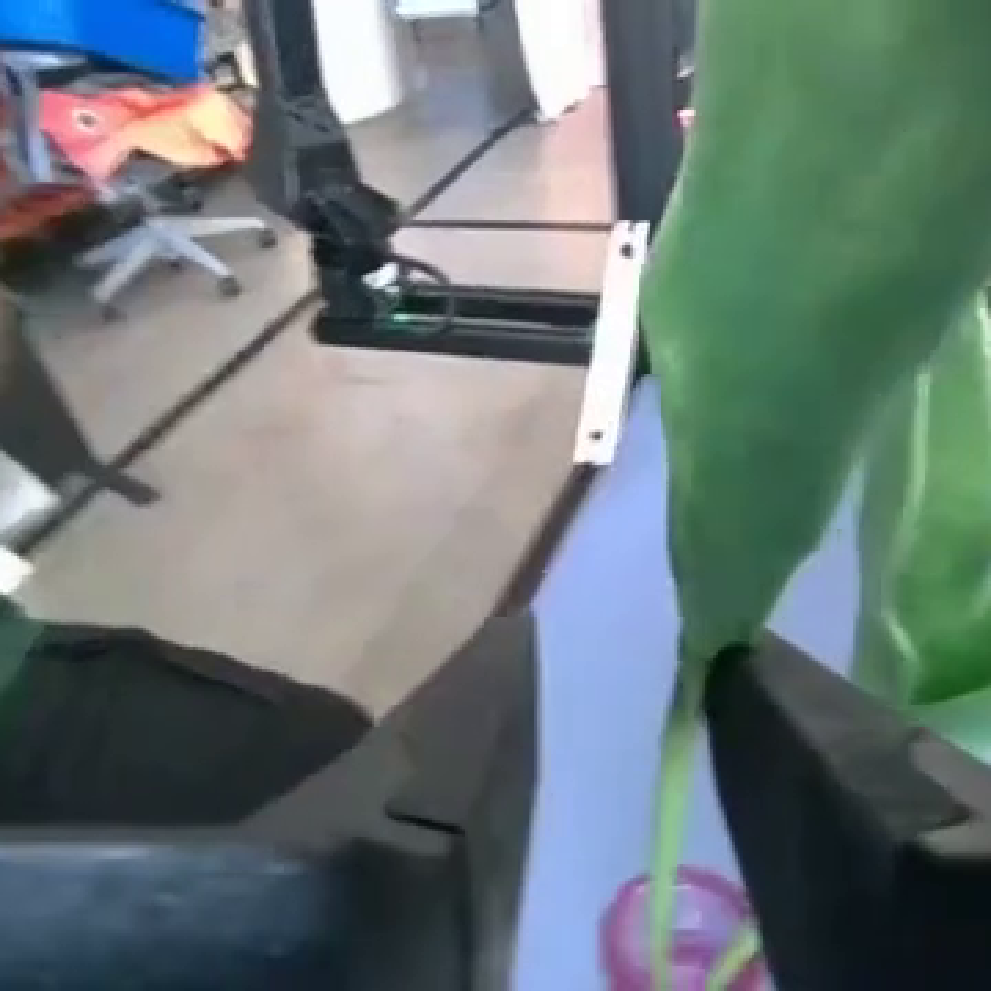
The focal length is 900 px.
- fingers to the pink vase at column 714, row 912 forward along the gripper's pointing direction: 7 centimetres
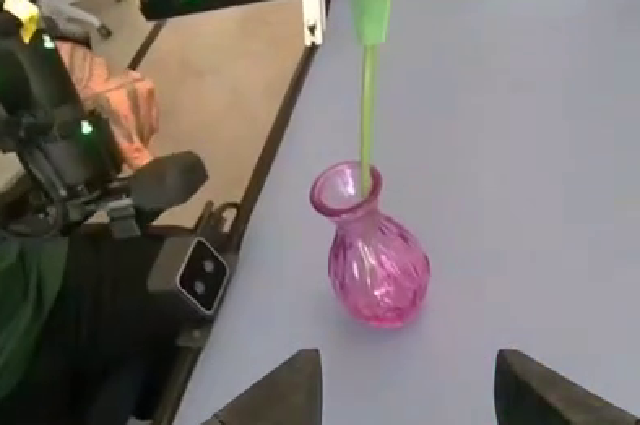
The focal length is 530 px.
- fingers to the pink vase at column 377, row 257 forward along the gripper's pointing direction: 18 centimetres
